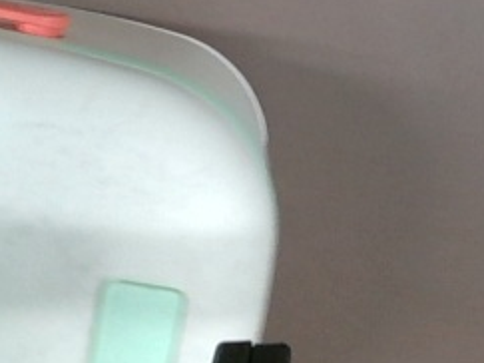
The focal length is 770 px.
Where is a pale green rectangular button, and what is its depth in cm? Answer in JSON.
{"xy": [134, 346], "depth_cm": 23.6}
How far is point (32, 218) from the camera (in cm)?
22.6
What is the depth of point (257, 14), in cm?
40.2
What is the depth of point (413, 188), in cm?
42.4
